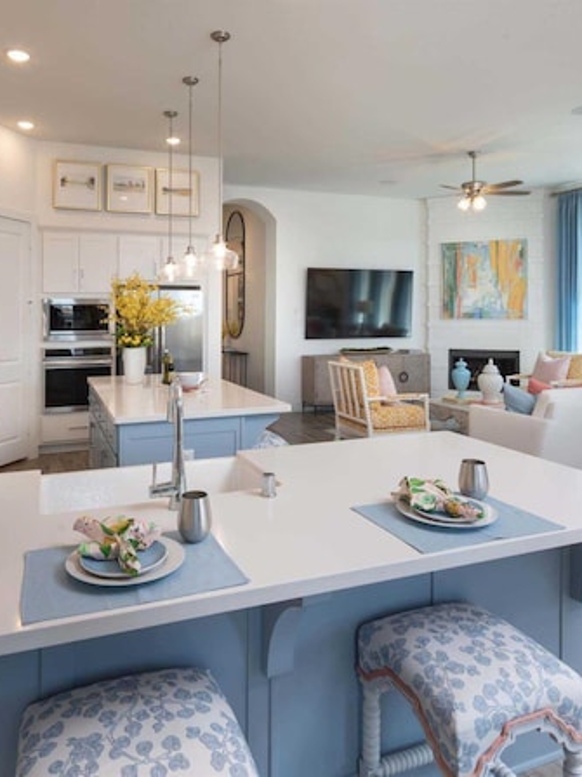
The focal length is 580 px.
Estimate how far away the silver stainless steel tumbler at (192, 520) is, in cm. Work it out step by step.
Endpoints: (194, 489), (194, 544)
Actual span ≈ 11.7 cm
Apparent span = 544 - 489 = 55 px
Distance = focal length * actual span / apparent span = 580 * 11.7 / 55 = 123.4 cm
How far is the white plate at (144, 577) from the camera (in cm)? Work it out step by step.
Endpoints: (65, 572), (185, 555)
Actual span ≈ 22.5 cm
Apparent span = sqrt((185 - 65)^2 + (572 - 555)^2) = 121 px
Distance = focal length * actual span / apparent span = 580 * 22.5 / 121 = 107.9 cm
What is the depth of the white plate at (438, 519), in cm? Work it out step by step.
Endpoints: (397, 512), (497, 514)
Actual span ≈ 23.4 cm
Apparent span = sqrt((497 - 397)^2 + (514 - 512)^2) = 100 px
Distance = focal length * actual span / apparent span = 580 * 23.4 / 100 = 135.7 cm
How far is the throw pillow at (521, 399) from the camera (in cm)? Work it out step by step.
Endpoints: (502, 393), (535, 402)
Actual span ≈ 27.8 cm
Apparent span = sqrt((535 - 502)^2 + (402 - 393)^2) = 34 px
Distance = focal length * actual span / apparent span = 580 * 27.8 / 34 = 474.2 cm
